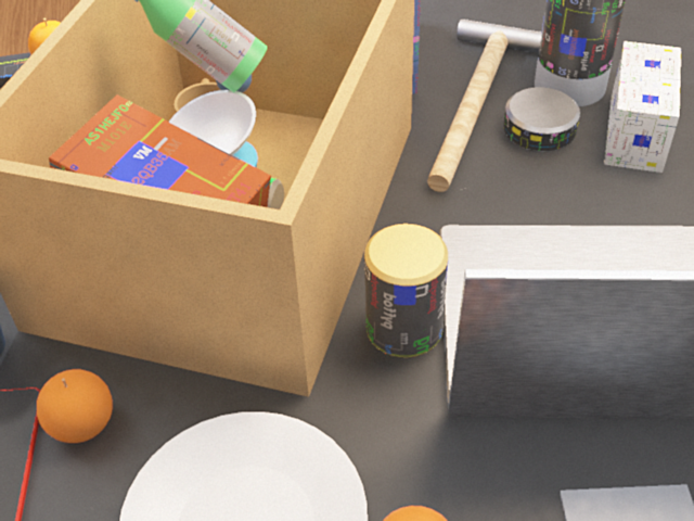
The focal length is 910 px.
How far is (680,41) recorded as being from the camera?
1.196 m

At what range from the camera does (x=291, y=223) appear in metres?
0.670

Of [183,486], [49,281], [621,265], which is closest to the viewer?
[183,486]

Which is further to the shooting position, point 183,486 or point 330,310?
point 330,310

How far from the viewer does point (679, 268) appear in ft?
2.976

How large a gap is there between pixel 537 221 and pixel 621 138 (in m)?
0.139

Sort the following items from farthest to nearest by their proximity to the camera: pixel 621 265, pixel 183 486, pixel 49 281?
pixel 621 265, pixel 49 281, pixel 183 486

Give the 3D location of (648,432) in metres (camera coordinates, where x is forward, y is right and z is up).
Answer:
(0.793, 0.264, -0.150)

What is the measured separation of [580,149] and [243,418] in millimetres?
520

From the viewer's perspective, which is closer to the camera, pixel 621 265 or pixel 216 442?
pixel 216 442

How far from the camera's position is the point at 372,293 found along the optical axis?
31.90 inches

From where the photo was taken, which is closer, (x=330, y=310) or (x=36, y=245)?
(x=36, y=245)

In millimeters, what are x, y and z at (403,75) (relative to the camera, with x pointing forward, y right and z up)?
(986, 62, 200)

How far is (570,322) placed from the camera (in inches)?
26.57

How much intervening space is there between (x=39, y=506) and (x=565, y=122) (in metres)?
0.680

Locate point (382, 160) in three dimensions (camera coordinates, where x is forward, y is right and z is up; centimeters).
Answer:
(95.6, 3.7, 10.5)

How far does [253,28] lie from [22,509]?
22.45 inches

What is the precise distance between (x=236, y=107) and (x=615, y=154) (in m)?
0.426

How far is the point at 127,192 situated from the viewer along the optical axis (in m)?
0.699

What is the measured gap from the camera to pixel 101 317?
0.832 meters

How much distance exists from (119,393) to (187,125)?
0.280 m

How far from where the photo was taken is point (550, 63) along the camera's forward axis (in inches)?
42.68

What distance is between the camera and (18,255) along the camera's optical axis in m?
0.798
